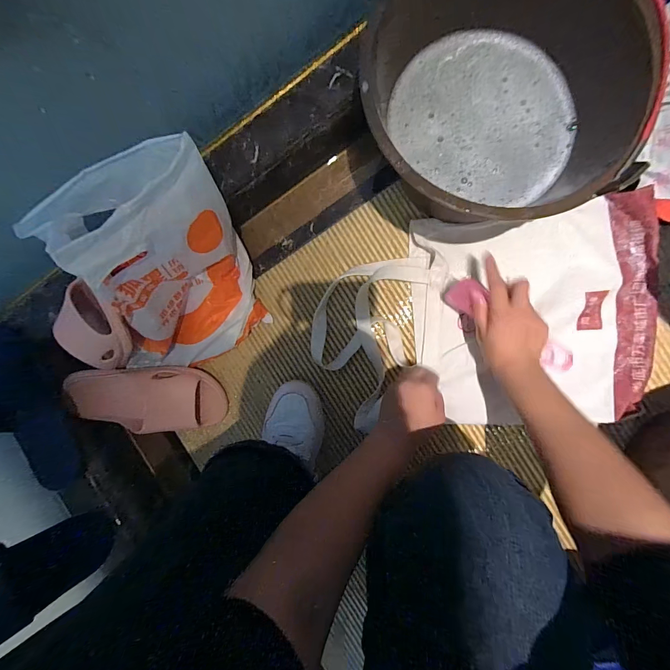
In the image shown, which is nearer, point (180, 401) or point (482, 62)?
point (482, 62)

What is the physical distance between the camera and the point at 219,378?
586mm

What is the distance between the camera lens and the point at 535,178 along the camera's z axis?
41.9 cm

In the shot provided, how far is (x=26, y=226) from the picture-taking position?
1.296 feet

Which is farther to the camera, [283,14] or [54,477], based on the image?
[54,477]

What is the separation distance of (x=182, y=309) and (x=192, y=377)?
0.376ft

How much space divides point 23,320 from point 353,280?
1.707 feet

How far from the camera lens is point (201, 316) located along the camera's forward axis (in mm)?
541

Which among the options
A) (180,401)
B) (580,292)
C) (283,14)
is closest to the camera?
(283,14)

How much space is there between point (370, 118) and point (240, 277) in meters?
0.291

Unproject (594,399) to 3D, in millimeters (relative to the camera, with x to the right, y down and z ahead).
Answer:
(383, 96, 500)

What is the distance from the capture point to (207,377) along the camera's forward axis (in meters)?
0.580

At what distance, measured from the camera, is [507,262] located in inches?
20.08

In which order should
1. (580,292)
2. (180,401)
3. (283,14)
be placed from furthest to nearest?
1. (180,401)
2. (580,292)
3. (283,14)

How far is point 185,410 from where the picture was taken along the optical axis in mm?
565

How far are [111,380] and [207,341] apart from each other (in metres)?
0.197

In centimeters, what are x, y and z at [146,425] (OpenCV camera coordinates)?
(-30.4, 14.5, 54.5)

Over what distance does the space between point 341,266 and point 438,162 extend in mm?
199

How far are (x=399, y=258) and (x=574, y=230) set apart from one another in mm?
252

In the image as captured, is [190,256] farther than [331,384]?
No

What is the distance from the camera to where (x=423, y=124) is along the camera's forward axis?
1.418ft

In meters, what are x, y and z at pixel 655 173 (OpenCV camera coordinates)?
(0.423, -0.213, 0.447)

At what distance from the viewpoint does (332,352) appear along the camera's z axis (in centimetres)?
55.6
